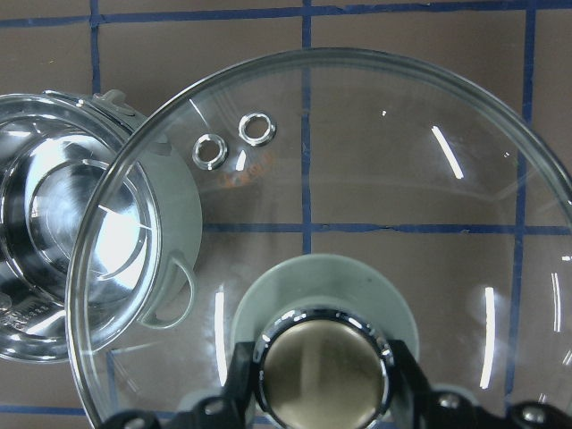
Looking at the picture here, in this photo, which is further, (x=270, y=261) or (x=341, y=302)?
(x=270, y=261)

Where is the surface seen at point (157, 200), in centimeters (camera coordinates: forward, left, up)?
(35.5, 11.5, 1.0)

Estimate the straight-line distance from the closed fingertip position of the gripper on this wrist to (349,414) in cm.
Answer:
3.3

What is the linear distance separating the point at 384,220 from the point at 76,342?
343mm

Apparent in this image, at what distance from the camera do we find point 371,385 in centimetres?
12.7

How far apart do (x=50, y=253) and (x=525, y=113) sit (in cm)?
54.3

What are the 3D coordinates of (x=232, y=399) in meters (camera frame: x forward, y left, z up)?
(0.115, 0.016, -0.052)

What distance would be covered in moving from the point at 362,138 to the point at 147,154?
0.967 ft

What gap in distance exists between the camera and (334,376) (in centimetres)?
12.9

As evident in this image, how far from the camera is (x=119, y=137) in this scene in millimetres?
350

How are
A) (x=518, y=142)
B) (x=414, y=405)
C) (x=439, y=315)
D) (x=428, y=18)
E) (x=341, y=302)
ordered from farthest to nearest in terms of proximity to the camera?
1. (x=439, y=315)
2. (x=428, y=18)
3. (x=518, y=142)
4. (x=341, y=302)
5. (x=414, y=405)

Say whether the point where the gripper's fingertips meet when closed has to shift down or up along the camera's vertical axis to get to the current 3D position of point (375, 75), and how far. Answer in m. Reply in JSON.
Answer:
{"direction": "up", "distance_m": 0.122}

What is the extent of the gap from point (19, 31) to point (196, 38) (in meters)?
0.211

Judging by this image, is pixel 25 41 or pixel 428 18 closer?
pixel 428 18

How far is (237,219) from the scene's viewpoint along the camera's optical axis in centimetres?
47.7

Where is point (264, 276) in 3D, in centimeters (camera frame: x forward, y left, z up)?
(16.1, 1.1, -2.5)

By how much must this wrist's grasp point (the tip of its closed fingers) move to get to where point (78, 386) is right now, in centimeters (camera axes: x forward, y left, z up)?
(3.7, 11.3, -2.4)

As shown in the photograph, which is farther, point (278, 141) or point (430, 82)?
point (278, 141)

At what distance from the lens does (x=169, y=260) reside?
1.232 feet

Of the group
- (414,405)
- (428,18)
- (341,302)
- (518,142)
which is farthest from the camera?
(428,18)

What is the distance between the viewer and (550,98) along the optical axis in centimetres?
44.0

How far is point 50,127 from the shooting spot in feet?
1.279

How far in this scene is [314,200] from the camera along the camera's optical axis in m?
0.470

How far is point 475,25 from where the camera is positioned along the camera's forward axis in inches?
17.27

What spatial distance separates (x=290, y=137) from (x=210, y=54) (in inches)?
5.22

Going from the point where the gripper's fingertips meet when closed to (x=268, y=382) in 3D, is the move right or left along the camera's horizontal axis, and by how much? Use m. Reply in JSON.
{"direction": "left", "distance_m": 0.018}

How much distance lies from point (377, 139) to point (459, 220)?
0.129 metres
